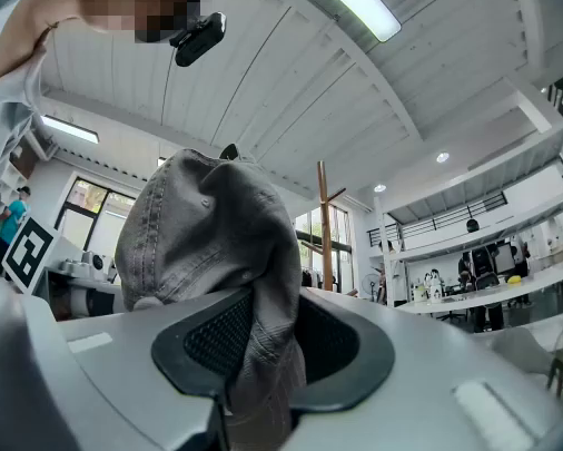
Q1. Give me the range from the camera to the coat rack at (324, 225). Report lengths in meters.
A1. 0.62 metres.

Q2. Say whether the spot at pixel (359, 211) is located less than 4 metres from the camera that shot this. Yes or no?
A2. No.

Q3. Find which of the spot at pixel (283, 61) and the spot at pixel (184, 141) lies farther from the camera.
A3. The spot at pixel (184, 141).

